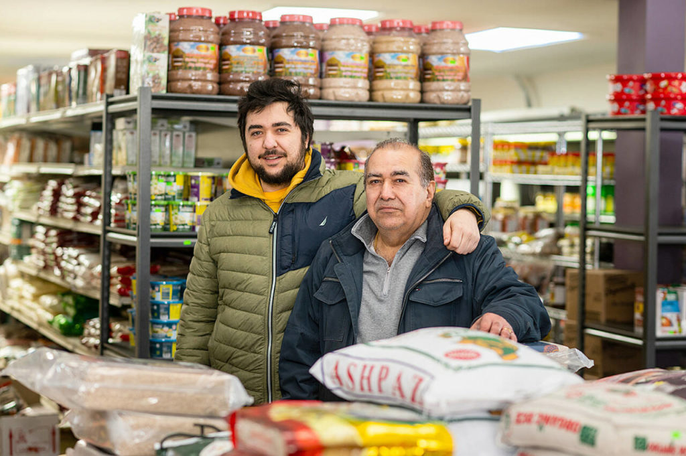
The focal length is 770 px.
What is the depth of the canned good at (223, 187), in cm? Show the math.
Opposite edges: (226, 173), (215, 198)
True size ≈ 13.5 cm
Size in pixels = √((226 − 215)² + (198 − 173)²) = 27 px
Distance = focal length × true size ÷ size in pixels = 770 × 13.5 ÷ 27 = 385.0 cm
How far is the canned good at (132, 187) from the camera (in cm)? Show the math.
Opposite edges: (131, 171), (132, 199)
True size ≈ 13.7 cm
Size in pixels = √((132 − 131)² + (199 − 171)²) = 28 px
Distance = focal length × true size ÷ size in pixels = 770 × 13.7 ÷ 28 = 376.8 cm
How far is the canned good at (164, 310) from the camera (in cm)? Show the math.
Opposite edges: (150, 309), (181, 309)
True size ≈ 15.0 cm
Size in pixels = 181 − 150 = 31 px
Distance = focal length × true size ÷ size in pixels = 770 × 15.0 ÷ 31 = 372.6 cm
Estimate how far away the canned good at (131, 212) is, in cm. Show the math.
Opposite edges: (131, 199), (131, 229)
True size ≈ 14.7 cm
Size in pixels = 229 − 199 = 30 px
Distance = focal length × true size ÷ size in pixels = 770 × 14.7 ÷ 30 = 377.3 cm
